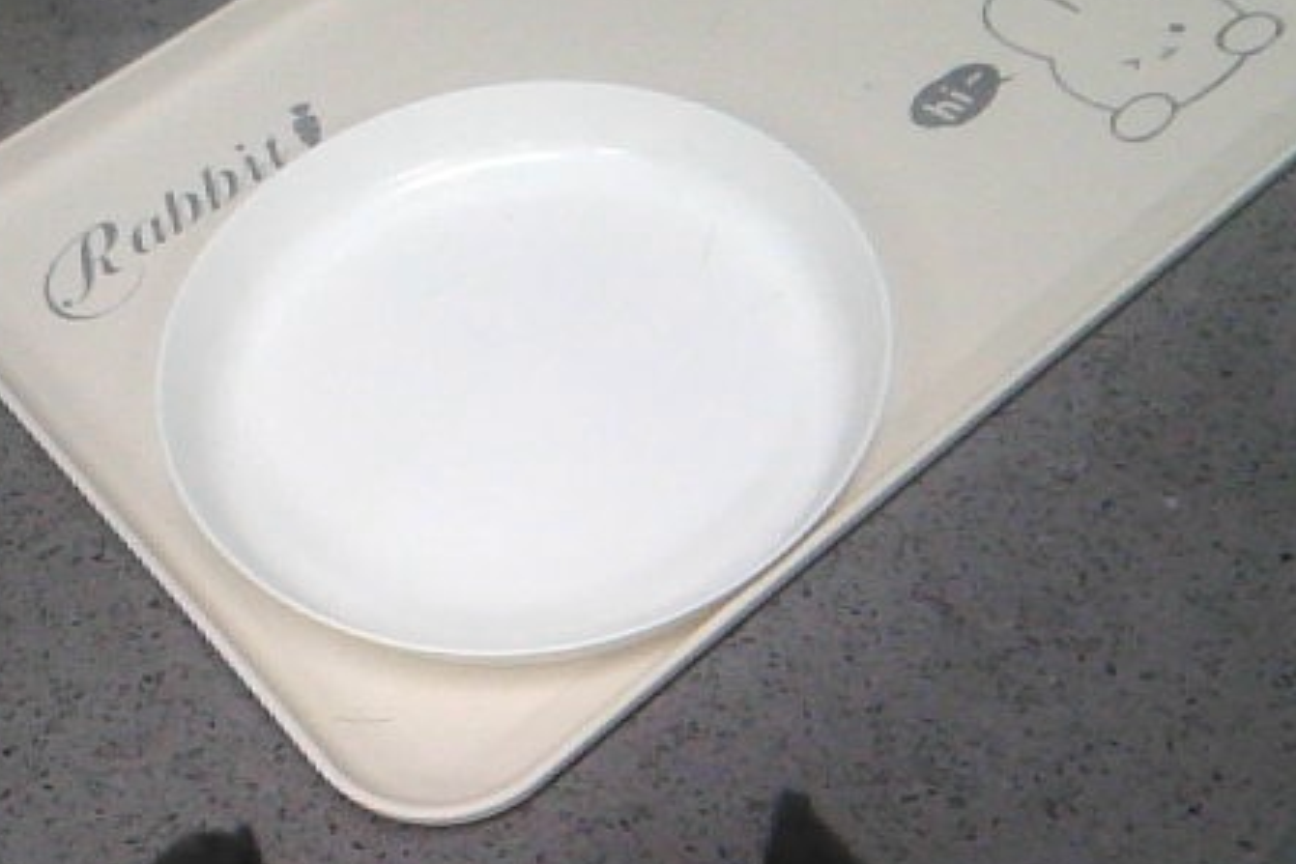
The plate — how wide is it in reality? [centimetres] Round it. Don't use digits. Answer: Eighteen centimetres
What's the depth of the plate in this frame? [centimetres] Round it. Don't use digits. Answer: Thirty-seven centimetres
